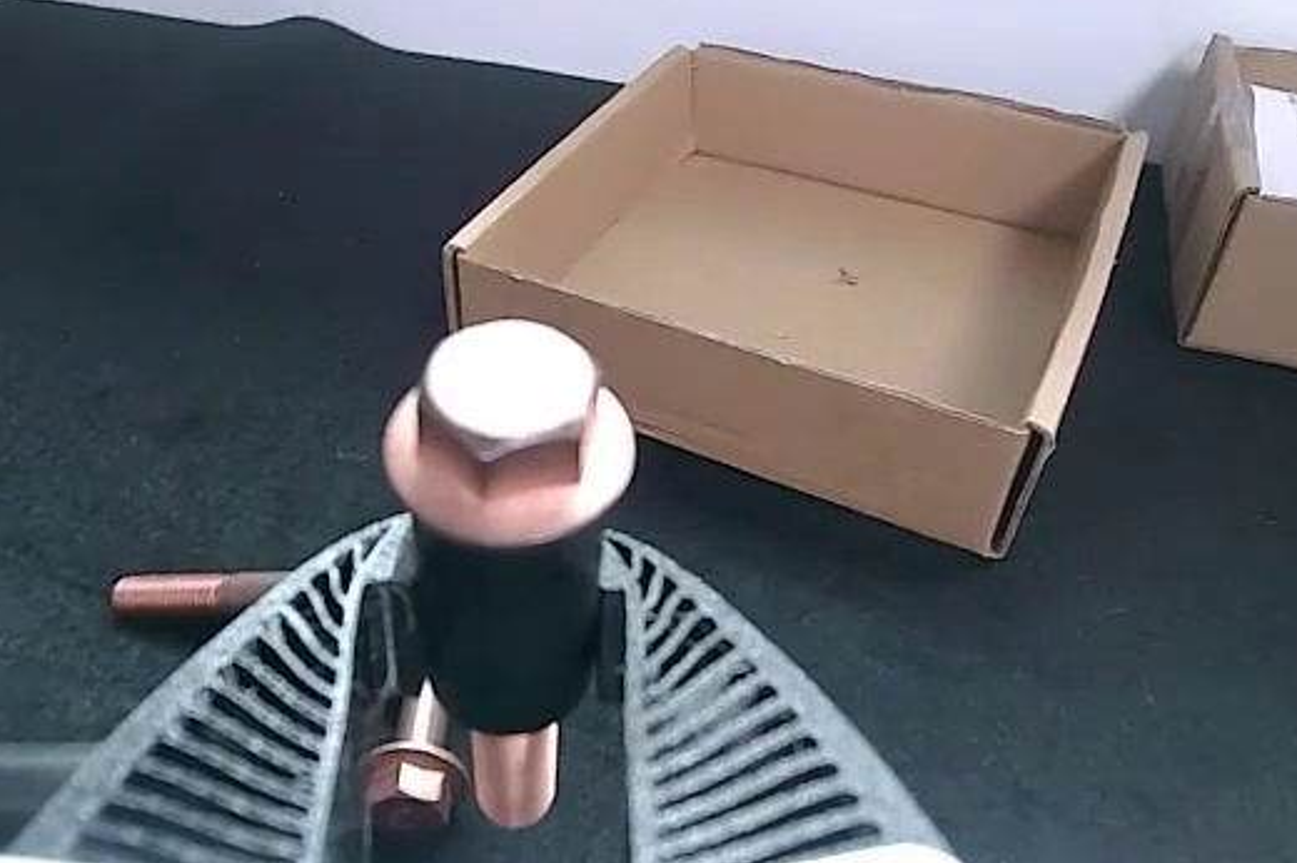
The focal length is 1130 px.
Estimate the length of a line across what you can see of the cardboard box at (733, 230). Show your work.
True size ≈ 16.0 cm
Edge pixels: (536, 162), (1083, 352)
Size in the image = sqrt((1083 - 536)^2 + (352 - 162)^2) = 579 px
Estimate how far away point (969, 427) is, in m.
0.243
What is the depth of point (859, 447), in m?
0.261
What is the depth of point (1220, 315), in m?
0.316
